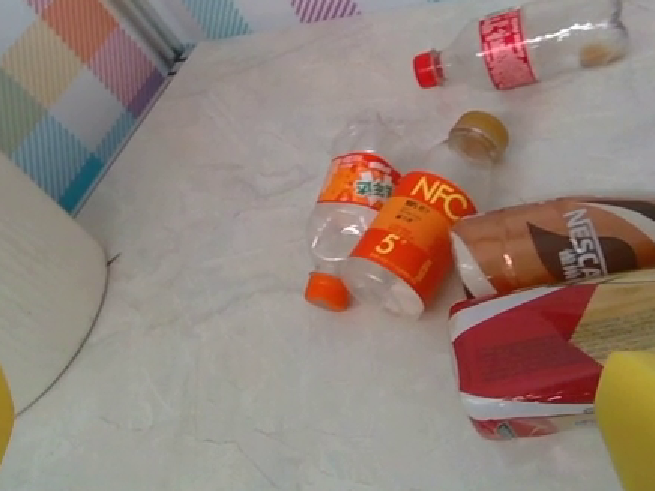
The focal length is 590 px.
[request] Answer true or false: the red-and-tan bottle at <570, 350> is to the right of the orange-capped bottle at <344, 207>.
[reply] True
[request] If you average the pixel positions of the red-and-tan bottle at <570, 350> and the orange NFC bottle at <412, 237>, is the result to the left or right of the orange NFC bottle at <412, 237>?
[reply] Right
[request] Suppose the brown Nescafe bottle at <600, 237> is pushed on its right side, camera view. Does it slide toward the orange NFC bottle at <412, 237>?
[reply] Yes
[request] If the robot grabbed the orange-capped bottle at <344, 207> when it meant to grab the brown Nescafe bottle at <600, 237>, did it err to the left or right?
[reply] Left
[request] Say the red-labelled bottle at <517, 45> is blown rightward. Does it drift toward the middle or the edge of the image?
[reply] The edge
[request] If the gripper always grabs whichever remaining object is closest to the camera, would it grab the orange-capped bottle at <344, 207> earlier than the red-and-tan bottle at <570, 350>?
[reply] No
